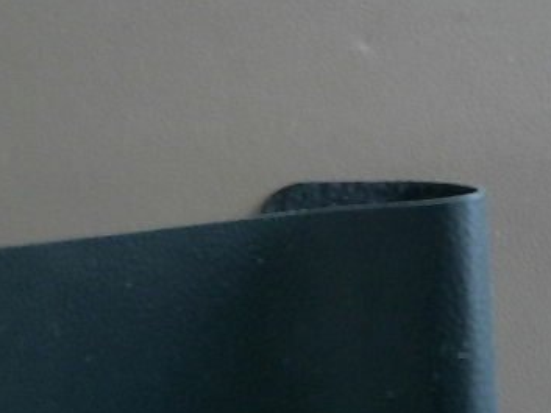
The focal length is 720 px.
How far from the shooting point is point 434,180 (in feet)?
0.511

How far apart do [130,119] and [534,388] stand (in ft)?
0.356

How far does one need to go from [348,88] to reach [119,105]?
5.2 cm

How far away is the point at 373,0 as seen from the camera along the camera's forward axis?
15.3 cm

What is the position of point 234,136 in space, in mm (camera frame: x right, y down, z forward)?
(-9, -16, 162)

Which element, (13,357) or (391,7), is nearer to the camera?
(391,7)

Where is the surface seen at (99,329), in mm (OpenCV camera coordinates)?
(-39, 28, 170)

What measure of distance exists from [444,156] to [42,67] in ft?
0.302

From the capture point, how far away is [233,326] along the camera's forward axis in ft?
0.534

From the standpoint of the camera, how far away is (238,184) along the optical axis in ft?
0.536

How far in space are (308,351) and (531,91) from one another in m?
0.074

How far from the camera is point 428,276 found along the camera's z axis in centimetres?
14.8

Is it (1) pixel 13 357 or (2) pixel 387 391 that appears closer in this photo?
(2) pixel 387 391

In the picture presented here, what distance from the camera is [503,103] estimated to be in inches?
5.95

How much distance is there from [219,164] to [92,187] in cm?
3.0

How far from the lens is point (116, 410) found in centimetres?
17.1

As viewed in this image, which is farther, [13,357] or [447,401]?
[13,357]

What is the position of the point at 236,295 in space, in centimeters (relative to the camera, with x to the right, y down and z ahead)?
(-0.8, 1.9, 16.2)

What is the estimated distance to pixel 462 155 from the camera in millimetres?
154

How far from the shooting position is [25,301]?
17.2cm

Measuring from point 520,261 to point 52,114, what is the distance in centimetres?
11.0
